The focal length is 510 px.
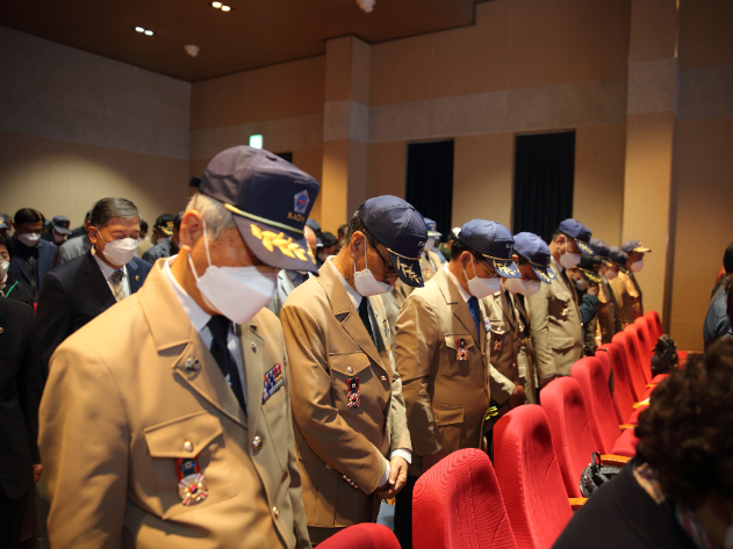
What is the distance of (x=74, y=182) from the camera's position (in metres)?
10.4

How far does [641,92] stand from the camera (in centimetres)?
685

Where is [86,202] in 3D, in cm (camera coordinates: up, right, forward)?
(147, -570, 1063)

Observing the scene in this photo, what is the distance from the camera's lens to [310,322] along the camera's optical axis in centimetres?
171

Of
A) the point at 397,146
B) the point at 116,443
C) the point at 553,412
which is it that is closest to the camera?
the point at 116,443

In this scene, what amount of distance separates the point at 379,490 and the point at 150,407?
1.02 m

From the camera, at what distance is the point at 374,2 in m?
7.76

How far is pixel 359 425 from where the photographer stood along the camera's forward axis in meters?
1.80

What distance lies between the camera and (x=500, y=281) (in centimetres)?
268

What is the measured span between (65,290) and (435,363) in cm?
180

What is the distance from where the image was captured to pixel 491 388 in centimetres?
278

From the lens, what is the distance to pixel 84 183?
10.5 m

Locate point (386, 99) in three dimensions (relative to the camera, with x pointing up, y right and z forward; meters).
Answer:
(3.28, 0.38, 9.54)

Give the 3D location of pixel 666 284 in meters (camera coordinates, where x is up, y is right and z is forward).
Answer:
(-0.15, 4.16, 6.93)

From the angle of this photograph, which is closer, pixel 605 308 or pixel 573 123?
pixel 605 308

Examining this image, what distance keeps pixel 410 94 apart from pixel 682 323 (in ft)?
19.1

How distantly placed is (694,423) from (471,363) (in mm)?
1790

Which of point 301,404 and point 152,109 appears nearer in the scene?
point 301,404

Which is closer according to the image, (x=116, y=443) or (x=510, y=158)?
(x=116, y=443)

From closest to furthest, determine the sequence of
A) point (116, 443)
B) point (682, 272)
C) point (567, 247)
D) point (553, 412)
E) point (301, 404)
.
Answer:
point (116, 443), point (301, 404), point (553, 412), point (567, 247), point (682, 272)

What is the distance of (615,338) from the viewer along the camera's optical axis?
3.88 metres

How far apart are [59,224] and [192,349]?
803 centimetres

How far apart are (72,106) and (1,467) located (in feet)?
33.7
